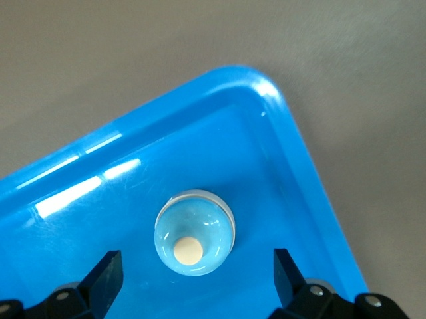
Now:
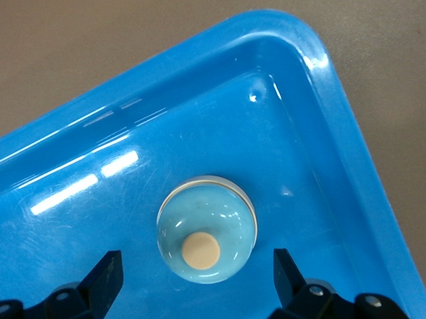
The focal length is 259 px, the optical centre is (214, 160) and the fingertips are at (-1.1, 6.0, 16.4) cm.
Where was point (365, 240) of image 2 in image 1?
[315, 236]
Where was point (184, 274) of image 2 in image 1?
[177, 269]
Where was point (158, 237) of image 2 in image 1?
[155, 239]
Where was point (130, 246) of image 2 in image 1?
[133, 246]
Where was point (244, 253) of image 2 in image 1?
[224, 251]
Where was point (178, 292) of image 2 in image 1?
[173, 284]
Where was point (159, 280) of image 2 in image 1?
[158, 274]
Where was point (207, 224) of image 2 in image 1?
[193, 230]
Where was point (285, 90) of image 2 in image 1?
[253, 121]
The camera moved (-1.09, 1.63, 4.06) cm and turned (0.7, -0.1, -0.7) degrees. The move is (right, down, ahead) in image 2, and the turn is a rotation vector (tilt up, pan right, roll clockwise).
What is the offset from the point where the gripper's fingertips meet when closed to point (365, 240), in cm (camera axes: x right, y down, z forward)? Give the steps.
In image 1: (315, 236)
Lens distortion: small
With the camera's turn undone = (315, 236) rotated by (-0.7, 0.1, 0.7) degrees = (315, 241)
Shift in x = 315 - 365 = -50 px
Pixels from centre = 315 - 214 = 101 px
Depth = (focal length * move right - pixels from centre * move ahead) / shift = (259 * (-1.09) - 101 * 4.06) / (-50) = (-282.31 - 410.06) / (-50) = -692.37 / (-50) = 13.8 cm
Right of the camera ≈ 8.2 cm
Down from the camera ≈ 4.3 cm
From the fingertips = (right, down, depth) - fingertips = (8.2, 4.3, 13.8) - (-1.1, 6.0, 16.4) = (9.3, -1.7, -2.6) cm
Between the fingers? no
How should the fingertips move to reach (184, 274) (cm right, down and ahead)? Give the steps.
In image 1: (177, 269)
Lens distortion: small
With the camera's turn undone = (177, 269) rotated by (-0.7, 0.1, 0.7) degrees = (176, 272)
Shift in x = 176 - 184 = -8 px, too small to triangulate
Depth ≈ 14.5 cm
Right of the camera = (x - centre x) * depth / focal length = (184 - 214) * 14.5 / 259 = -1.7 cm
Down from the camera = (y - centre y) * depth / focal length = (274 - 160) * 14.5 / 259 = 6.4 cm
From the fingertips = (right, down, depth) - fingertips = (-1.7, 6.4, 14.5) - (-1.1, 6.0, 16.4) = (-0.6, 0.4, -1.9) cm
Between the fingers? yes
